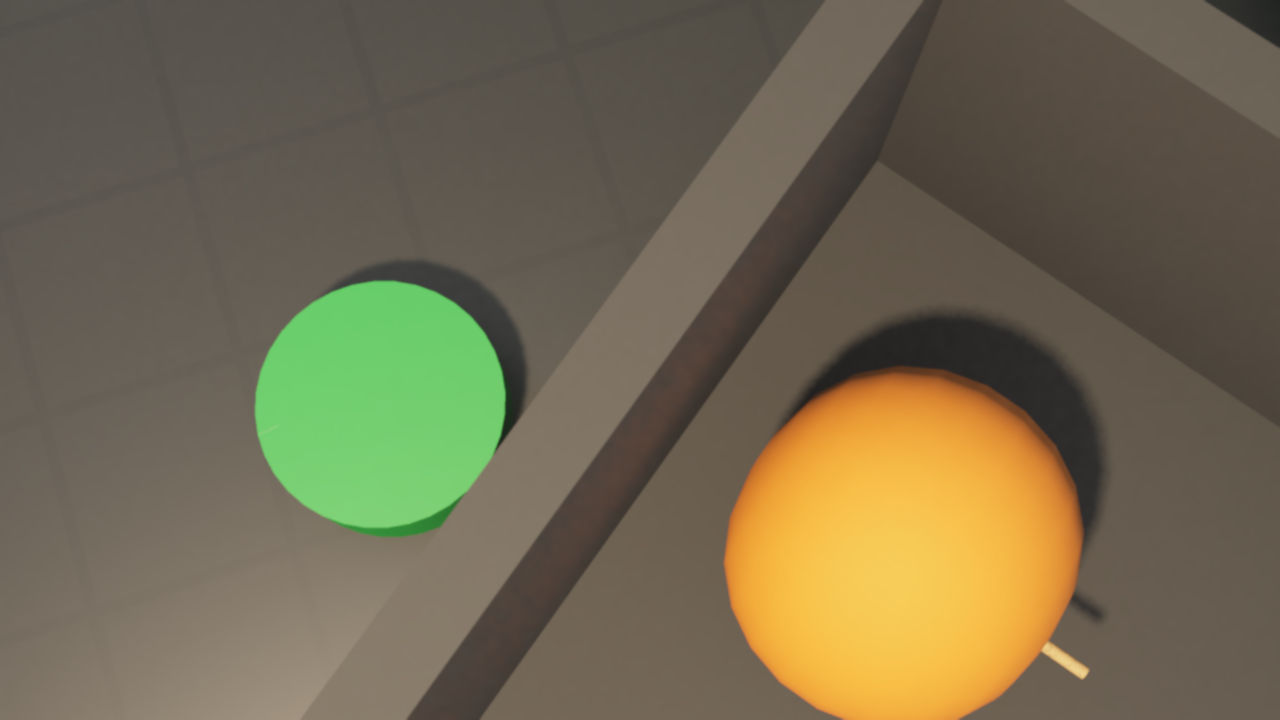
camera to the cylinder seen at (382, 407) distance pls 36.6 cm
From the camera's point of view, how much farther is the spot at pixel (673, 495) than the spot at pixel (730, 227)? 10.9 cm
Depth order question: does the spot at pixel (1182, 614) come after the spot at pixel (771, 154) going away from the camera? yes
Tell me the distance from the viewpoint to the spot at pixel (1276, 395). 36.7 cm
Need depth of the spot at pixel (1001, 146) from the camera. 34.4 cm
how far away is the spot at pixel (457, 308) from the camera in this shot 37.0 cm
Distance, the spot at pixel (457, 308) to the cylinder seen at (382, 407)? 2.7 cm
